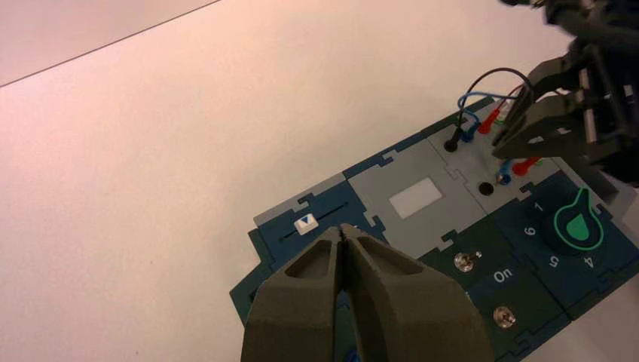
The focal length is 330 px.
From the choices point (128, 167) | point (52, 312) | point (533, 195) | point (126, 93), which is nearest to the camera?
point (533, 195)

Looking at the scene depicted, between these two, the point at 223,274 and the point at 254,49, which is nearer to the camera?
the point at 223,274

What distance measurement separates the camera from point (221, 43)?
0.519 metres

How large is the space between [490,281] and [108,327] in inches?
15.64

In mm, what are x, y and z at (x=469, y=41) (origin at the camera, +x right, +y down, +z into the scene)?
(244, -226, 521)

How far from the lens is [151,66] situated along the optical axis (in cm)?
50.1

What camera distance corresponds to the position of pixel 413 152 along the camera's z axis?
1.120ft

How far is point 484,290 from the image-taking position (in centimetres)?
28.7

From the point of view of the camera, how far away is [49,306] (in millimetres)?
364

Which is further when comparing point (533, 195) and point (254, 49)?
point (254, 49)

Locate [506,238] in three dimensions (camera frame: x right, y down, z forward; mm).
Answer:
(177, 53, 305)

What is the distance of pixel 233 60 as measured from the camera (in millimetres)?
505

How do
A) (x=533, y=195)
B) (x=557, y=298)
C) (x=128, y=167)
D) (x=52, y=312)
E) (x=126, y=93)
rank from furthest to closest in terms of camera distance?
1. (x=126, y=93)
2. (x=128, y=167)
3. (x=52, y=312)
4. (x=533, y=195)
5. (x=557, y=298)

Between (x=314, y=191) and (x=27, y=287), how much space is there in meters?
0.352

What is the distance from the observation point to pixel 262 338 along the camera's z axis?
69 mm

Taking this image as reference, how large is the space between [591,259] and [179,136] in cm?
48.8

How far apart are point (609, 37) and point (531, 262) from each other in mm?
195

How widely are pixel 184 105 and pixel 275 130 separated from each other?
14.2 cm

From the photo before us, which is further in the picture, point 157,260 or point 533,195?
point 157,260

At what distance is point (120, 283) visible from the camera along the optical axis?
14.72 inches

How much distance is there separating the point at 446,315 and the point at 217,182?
15.31 inches

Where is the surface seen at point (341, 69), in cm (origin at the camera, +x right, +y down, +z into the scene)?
(3.6, -17.4, 49.8)

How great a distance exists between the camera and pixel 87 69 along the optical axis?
1.634 feet
